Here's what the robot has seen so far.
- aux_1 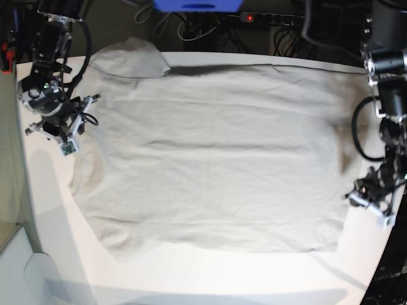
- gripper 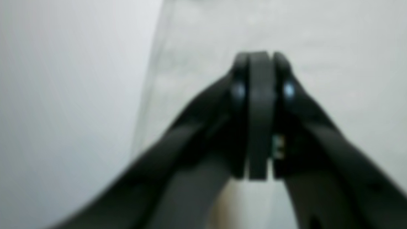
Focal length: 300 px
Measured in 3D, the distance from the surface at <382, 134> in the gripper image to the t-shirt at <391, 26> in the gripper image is 0.08 m.
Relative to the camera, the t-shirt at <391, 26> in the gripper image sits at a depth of 0.20 m.
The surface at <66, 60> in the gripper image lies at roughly 0.20 m from the camera.
